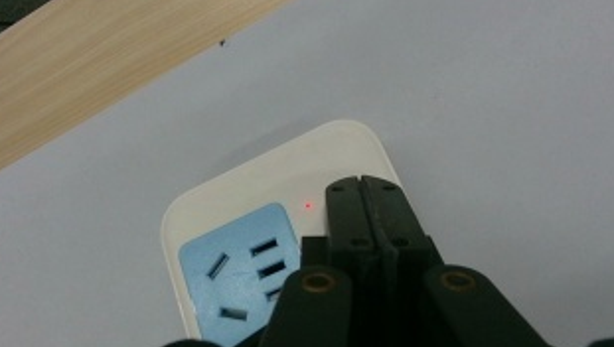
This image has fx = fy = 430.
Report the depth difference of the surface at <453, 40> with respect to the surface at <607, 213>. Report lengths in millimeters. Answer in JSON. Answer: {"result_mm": 27}
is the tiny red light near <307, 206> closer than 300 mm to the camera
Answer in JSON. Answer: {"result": true}
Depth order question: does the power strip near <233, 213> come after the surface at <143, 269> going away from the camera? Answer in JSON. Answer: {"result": false}
